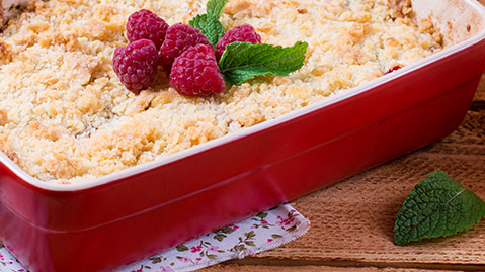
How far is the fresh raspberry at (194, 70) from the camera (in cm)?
79.4
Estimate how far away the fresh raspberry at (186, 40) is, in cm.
80.7
